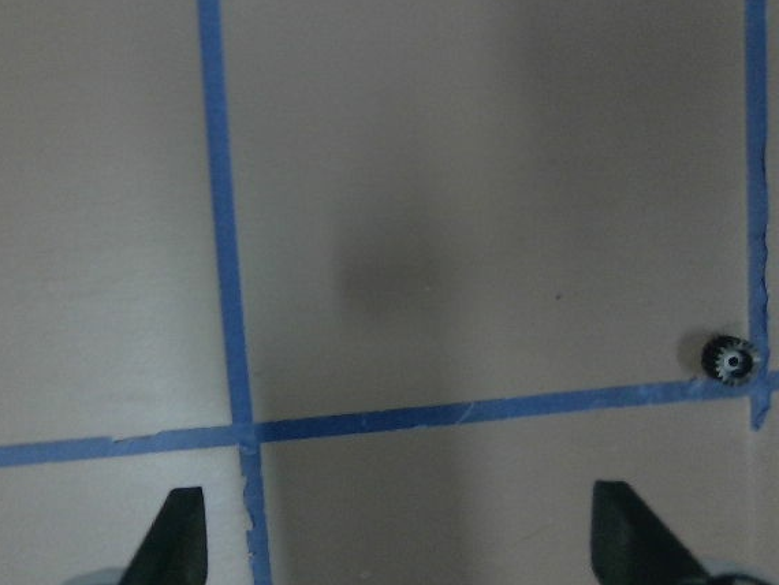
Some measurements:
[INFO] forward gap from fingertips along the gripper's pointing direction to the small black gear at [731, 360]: 0.136m.
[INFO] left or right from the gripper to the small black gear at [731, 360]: Right.
